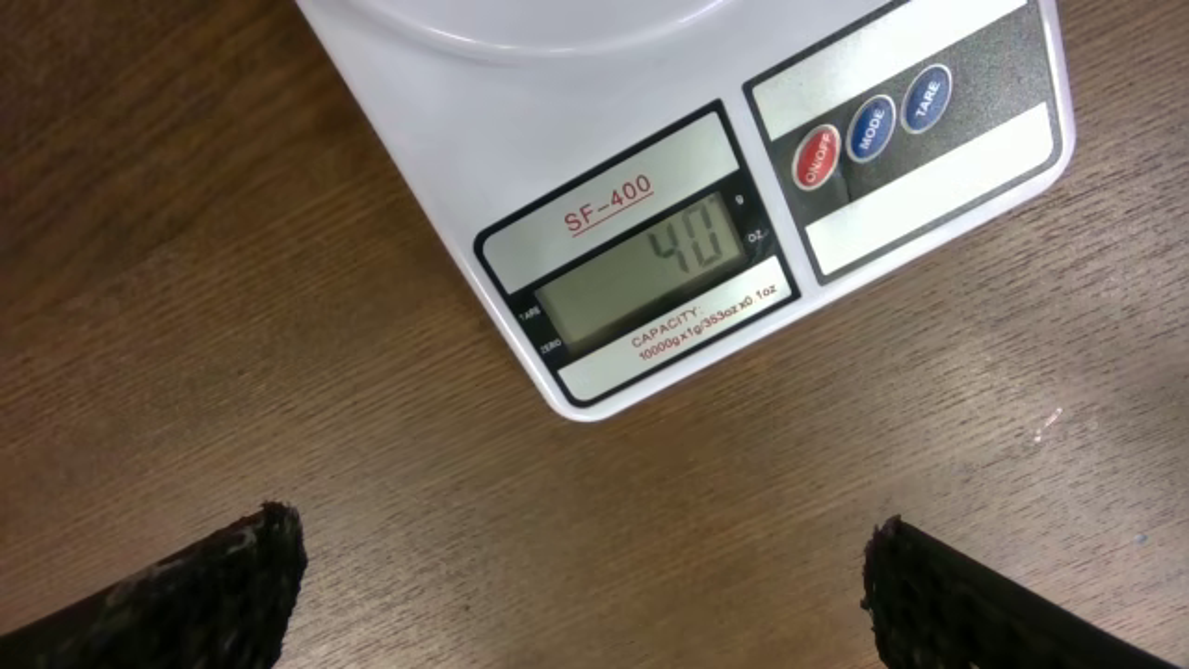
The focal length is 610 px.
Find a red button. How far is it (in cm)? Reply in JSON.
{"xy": [814, 158], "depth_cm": 14.7}
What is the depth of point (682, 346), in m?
0.16
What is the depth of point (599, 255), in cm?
15.1
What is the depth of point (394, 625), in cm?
20.4
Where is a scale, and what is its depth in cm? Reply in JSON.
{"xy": [682, 160], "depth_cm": 14.4}
